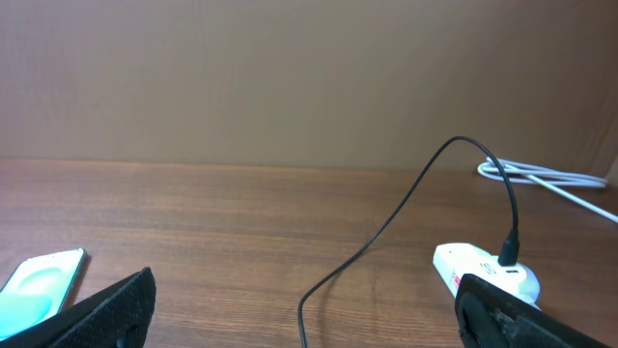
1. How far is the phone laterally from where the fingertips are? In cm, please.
28.7 cm left
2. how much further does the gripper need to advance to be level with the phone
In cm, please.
17.5 cm
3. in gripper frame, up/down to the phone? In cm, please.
17.7 cm down
